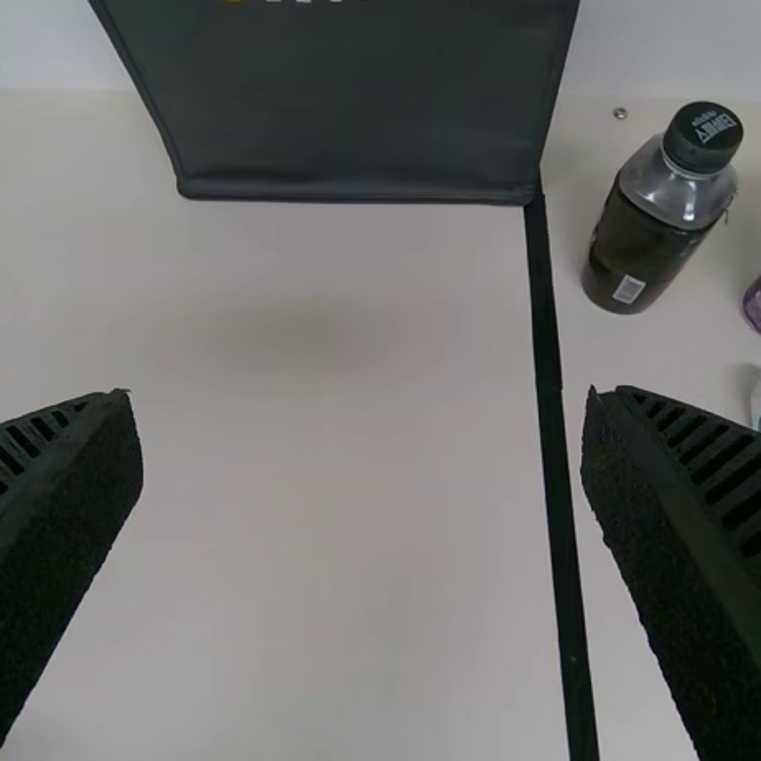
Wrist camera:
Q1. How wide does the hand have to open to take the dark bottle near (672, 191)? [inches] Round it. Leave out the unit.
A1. 3

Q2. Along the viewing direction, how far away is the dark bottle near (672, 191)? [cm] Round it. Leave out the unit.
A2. 39

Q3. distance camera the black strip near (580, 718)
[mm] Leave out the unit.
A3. 384

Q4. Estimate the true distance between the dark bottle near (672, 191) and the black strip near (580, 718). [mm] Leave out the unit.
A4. 321

